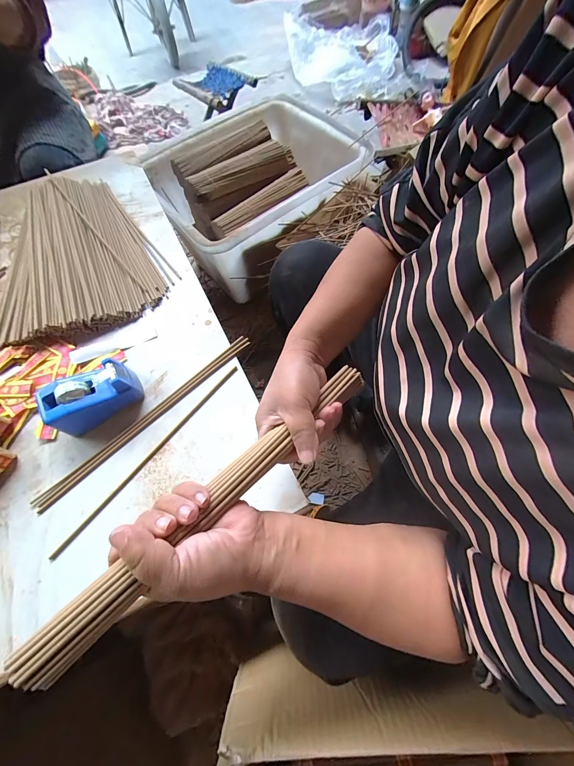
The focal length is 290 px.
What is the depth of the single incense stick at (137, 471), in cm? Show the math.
Edge pixels: (236, 367), (49, 561)
Real span: about 32.9 cm
Span in pixels = sqrt((236 - 49)^2 + (561 - 367)^2) = 269 px
Depth = focal length * real span / span in pixels = 290 * 32.9 / 269 = 35.5 cm
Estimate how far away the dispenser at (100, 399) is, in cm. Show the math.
Edge pixels: (43, 422), (137, 375)
Real span: about 13.1 cm
Span in pixels = sqrt((137 - 43)^2 + (422 - 375)^2) = 105 px
Depth = focal length * real span / span in pixels = 290 * 13.1 / 105 = 36.2 cm
